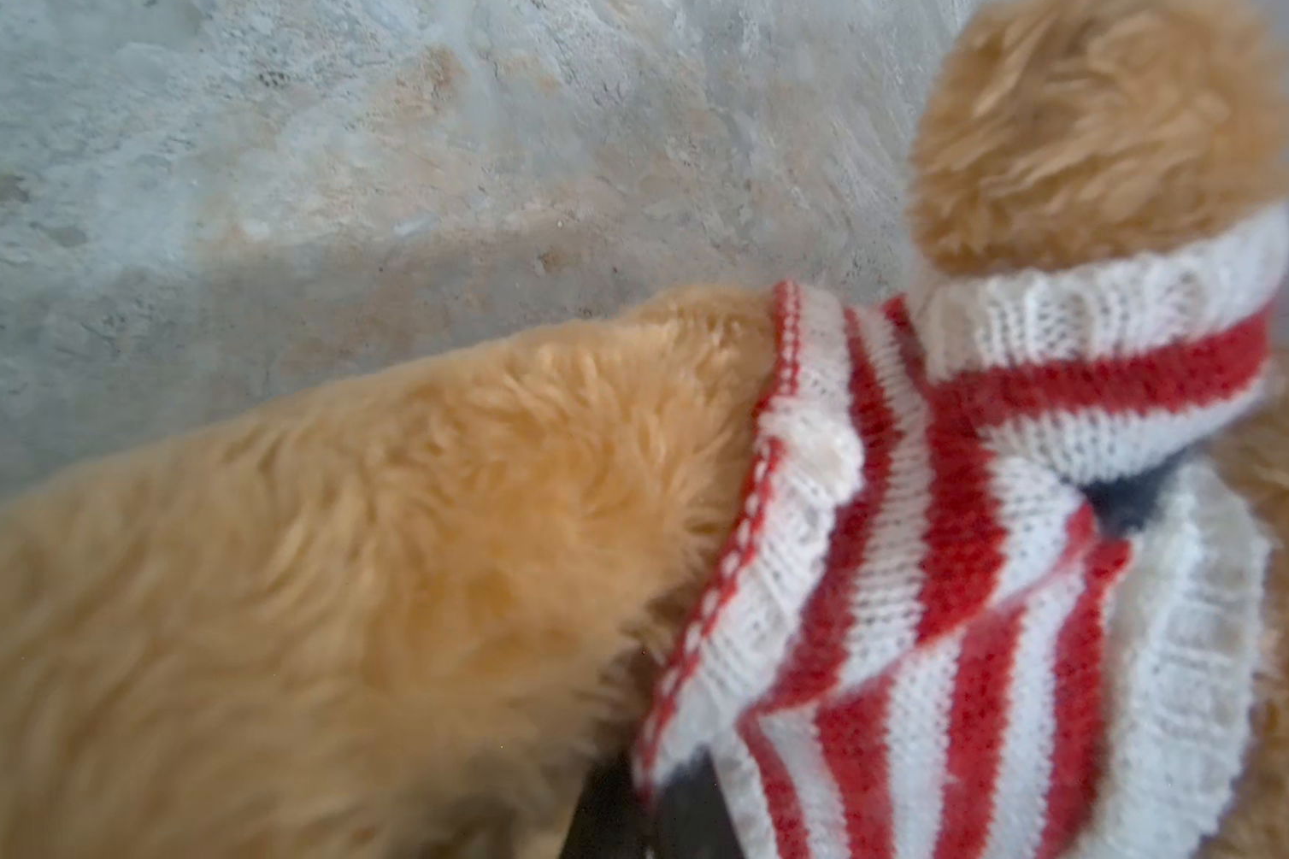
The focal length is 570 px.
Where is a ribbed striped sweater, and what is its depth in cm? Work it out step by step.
Pixel: (959, 675)
Edge pixels: (742, 510), (1266, 553)
Size in pixels = sqrt((1266 - 742)^2 + (553 - 510)^2) = 526 px
True size ≈ 6.7 cm
Depth = focal length * true size / size in pixels = 570 * 6.7 / 526 = 7.3 cm
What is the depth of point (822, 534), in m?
0.070
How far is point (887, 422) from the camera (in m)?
0.077
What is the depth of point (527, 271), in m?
0.175
